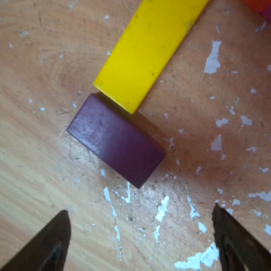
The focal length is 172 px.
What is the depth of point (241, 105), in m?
0.117
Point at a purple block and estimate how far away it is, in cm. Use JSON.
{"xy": [116, 140], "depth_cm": 11.0}
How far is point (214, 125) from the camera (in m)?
0.120
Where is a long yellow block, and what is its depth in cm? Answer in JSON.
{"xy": [153, 37], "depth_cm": 10.0}
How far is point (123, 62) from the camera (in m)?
0.103
